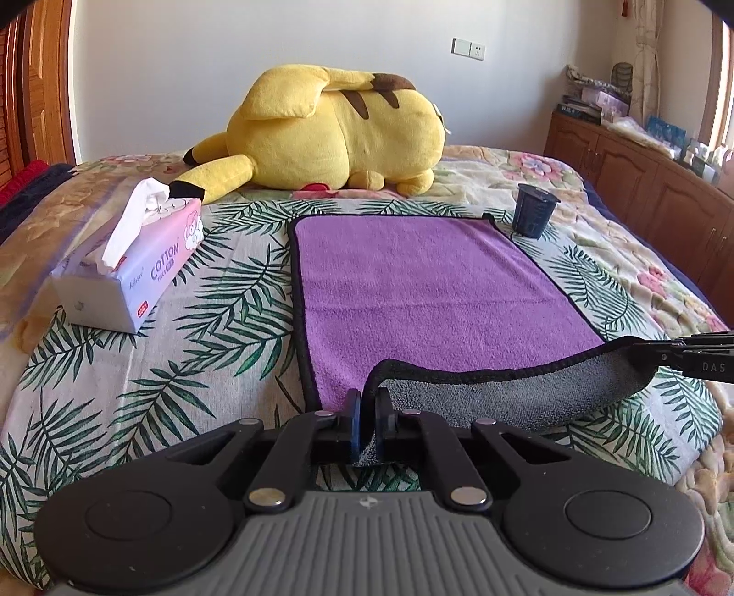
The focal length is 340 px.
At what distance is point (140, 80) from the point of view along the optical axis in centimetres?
95.5

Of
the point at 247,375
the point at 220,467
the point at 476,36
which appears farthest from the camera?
the point at 476,36

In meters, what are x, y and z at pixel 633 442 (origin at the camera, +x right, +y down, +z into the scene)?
(0.195, 0.093, 0.184)

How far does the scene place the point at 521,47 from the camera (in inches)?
45.49

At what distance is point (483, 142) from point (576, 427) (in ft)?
5.495

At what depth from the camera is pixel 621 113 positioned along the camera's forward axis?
1.116m

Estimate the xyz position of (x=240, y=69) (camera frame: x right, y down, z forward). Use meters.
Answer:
(-0.545, -1.039, 1.076)

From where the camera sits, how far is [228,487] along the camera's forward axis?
6.5 cm

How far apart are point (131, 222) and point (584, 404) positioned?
0.349 m

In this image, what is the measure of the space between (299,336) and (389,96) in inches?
18.44

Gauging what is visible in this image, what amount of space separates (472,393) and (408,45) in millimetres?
1562

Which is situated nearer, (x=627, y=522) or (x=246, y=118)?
(x=627, y=522)

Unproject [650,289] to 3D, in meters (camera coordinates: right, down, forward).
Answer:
(0.477, -0.047, 0.434)

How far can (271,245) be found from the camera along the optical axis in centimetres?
33.5

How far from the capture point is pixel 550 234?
471 mm

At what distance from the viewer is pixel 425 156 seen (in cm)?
53.1

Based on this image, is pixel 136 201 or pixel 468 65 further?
pixel 468 65

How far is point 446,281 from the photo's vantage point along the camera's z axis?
31.2 cm

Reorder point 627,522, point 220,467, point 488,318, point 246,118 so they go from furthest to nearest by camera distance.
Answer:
point 246,118 > point 488,318 > point 220,467 > point 627,522

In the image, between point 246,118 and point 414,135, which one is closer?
point 246,118

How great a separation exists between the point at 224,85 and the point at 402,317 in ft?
4.741

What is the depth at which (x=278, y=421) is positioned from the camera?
0.186m
